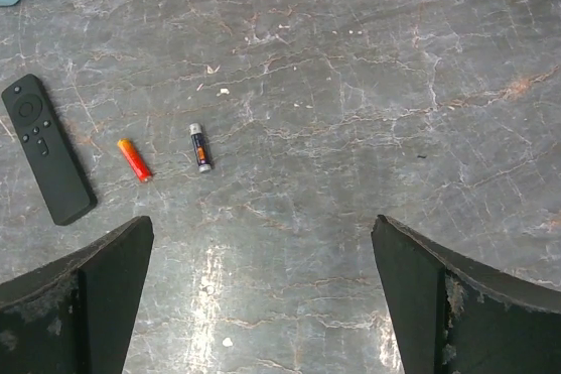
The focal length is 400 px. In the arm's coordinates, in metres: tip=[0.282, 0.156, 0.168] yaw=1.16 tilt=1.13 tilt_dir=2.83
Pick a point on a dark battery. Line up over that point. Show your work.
Dark battery: pixel (199, 147)
Where the gripper would land: (305, 249)
Offset right in the picture ≈ -0.081 m
Offset up in the picture ≈ 0.084 m
Picture right, in the arm's axes = (cos(yaw), sin(yaw)) = (cos(1.16), sin(1.16)) = (0.399, 0.917)
Picture up, in the arm's axes = (-sin(yaw), cos(yaw)) = (-0.917, 0.399)
Move = offset right × picture right + offset up × picture up = -0.081 × (0.399, 0.917) + 0.084 × (-0.917, 0.399) = (-0.109, -0.041) m
New position = tip + move = (0.282, 0.156) + (-0.109, -0.041) = (0.173, 0.115) m
Length of the move = √((-0.109)² + (-0.041)²) = 0.116 m
Lined up before the move (within 0.02 m)? 0.116 ≥ 0.02, so no
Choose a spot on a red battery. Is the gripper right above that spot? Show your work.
Red battery: pixel (133, 159)
Where the gripper would land: (305, 249)
Offset right in the picture ≈ -0.141 m
Offset up in the picture ≈ 0.077 m
Picture right, in the arm's axes = (cos(yaw), sin(yaw)) = (cos(1.16), sin(1.16)) = (0.399, 0.917)
Picture up, in the arm's axes = (-sin(yaw), cos(yaw)) = (-0.917, 0.399)
Move = offset right × picture right + offset up × picture up = -0.141 × (0.399, 0.917) + 0.077 × (-0.917, 0.399) = (-0.127, -0.099) m
New position = tip + move = (0.282, 0.156) + (-0.127, -0.099) = (0.155, 0.057) m
Length of the move = √((-0.127)² + (-0.099)²) = 0.161 m
Lined up (within 0.02 m)? 0.161 ≥ 0.02, so no
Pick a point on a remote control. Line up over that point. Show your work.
Remote control: pixel (45, 148)
Where the gripper would land: (305, 249)
Offset right in the picture ≈ -0.224 m
Offset up in the picture ≈ 0.092 m
Picture right, in the arm's axes = (cos(yaw), sin(yaw)) = (cos(1.16), sin(1.16)) = (0.399, 0.917)
Picture up, in the arm's axes = (-sin(yaw), cos(yaw)) = (-0.917, 0.399)
Move = offset right × picture right + offset up × picture up = -0.224 × (0.399, 0.917) + 0.092 × (-0.917, 0.399) = (-0.174, -0.169) m
New position = tip + move = (0.282, 0.156) + (-0.174, -0.169) = (0.108, -0.013) m
Length of the move = √((-0.174)² + (-0.169)²) = 0.243 m
Lined up before the move (within 0.02 m)? 0.243 ≥ 0.02, so no
